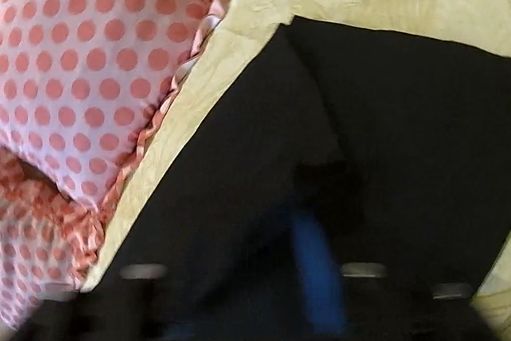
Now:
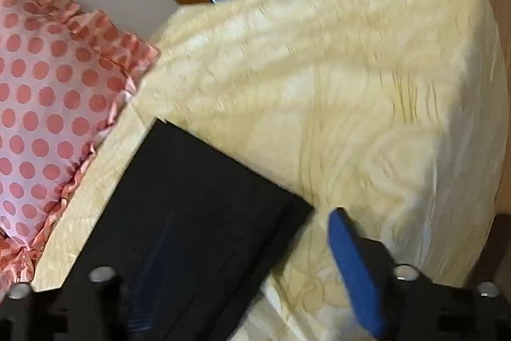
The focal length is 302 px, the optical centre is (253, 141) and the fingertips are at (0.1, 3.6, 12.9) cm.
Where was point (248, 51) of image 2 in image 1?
out of view
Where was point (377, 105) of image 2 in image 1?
out of view
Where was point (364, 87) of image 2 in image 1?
out of view
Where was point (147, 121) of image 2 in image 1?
[256, 32]
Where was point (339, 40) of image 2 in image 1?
out of view
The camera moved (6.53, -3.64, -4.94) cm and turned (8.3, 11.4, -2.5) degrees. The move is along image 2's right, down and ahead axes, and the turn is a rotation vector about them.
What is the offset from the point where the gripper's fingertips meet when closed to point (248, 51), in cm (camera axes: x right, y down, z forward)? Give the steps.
Same point in image 1: out of view, so can't triangulate
Depth by eye ≈ 24.5 cm
Right of the camera = (x - centre x) · depth / focal length = (248 - 253) · 24.5 / 302 = -0.4 cm
Down from the camera = (y - centre y) · depth / focal length = (51 - 141) · 24.5 / 302 = -7.3 cm
Offset = (right, down, depth) - fingertips = (-0.4, -7.3, 24.5) - (0.1, 3.6, 12.9) = (-0.5, -10.9, 11.6) cm
Is that point where the fingertips would close? no
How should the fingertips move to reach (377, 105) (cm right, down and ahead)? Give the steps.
Same point in image 1: out of view, so can't triangulate
Depth by eye ≈ 13.6 cm
Right of the camera ≈ 5.9 cm
Down from the camera ≈ -1.7 cm
Offset = (right, down, depth) - fingertips = (5.9, -1.7, 13.6) - (0.1, 3.6, 12.9) = (5.8, -5.3, 0.7) cm
Is that point where the fingertips would close? no
